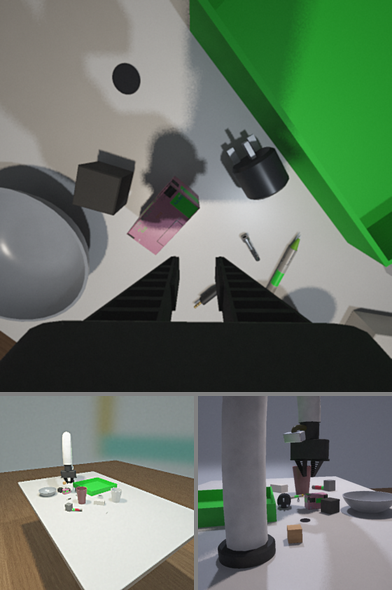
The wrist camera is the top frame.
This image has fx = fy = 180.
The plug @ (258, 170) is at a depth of 14.9 centimeters.
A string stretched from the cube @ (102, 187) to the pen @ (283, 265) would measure 21.3 centimeters.
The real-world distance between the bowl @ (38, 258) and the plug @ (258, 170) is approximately 25.8 centimeters.
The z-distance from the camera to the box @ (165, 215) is 15.7 centimeters.
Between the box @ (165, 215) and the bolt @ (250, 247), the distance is 11.0 centimeters.
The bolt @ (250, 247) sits 20.7 centimeters from the camera.
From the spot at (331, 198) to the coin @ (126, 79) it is 21.3 centimeters.
